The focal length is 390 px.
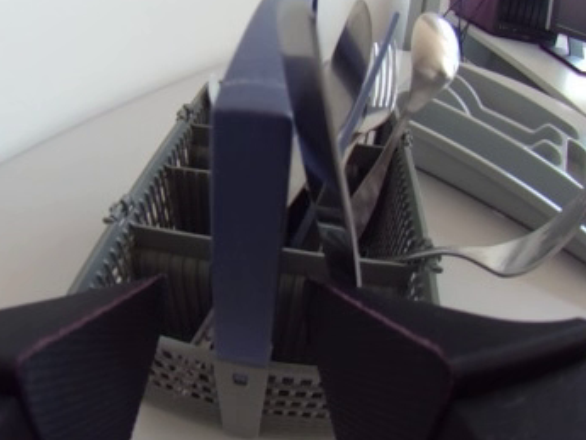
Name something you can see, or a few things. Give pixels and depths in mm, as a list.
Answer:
- blue handle (250,162): 79 mm

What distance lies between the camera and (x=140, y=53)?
1.604 ft

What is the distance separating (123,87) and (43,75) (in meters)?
0.131

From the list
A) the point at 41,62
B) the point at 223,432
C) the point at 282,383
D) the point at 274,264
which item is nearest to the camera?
the point at 274,264

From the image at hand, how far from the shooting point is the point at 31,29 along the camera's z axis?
337 millimetres

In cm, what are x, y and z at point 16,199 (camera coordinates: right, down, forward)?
(-29.0, -1.6, 33.1)

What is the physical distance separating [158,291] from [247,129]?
54 millimetres

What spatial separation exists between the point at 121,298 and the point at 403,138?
212 mm

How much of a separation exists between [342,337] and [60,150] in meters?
0.444

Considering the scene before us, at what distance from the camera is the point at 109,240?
0.160 meters

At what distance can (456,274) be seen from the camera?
316 mm

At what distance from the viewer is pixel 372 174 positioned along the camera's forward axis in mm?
242

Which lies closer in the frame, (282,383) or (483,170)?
(282,383)

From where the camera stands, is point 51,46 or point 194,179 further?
point 51,46

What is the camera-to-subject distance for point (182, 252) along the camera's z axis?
7.23 inches

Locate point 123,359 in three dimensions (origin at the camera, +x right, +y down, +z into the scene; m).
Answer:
(-0.035, 0.031, 0.073)

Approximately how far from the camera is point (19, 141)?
1.296ft

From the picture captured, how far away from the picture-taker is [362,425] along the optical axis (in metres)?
0.071
